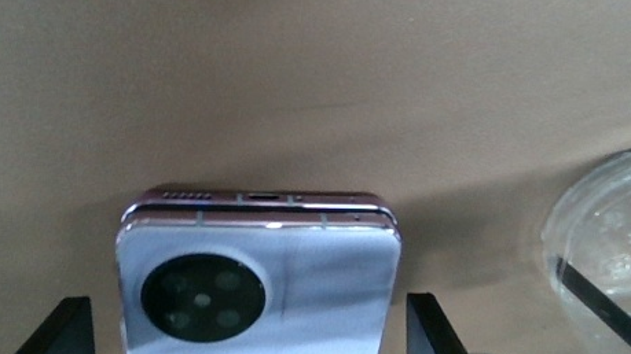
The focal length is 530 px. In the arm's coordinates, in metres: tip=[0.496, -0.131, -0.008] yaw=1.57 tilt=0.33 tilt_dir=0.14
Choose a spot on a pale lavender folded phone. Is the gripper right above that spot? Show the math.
Pale lavender folded phone: at (257, 321)
Where the gripper would land: (250, 303)
Offset right in the image: about 0.002 m
Offset up in the image: about 0.003 m
Image right, in the arm's axes = (cos(yaw), sin(yaw)) = (cos(1.57), sin(1.57)) = (0.001, 1.000)
Image up, in the arm's axes = (-sin(yaw), cos(yaw)) = (-1.000, 0.001)
Move = offset right * image right + offset up * image up = 0.002 * (0.001, 1.000) + 0.003 * (-1.000, 0.001) = (-0.003, 0.002) m
Goal = tip + move = (0.496, -0.131) + (-0.003, 0.002) = (0.493, -0.129) m
Length of the move = sqrt((-0.003)^2 + 0.002^2) = 0.004 m
Lined up (within 0.02 m)? 0.004 < 0.02, so yes
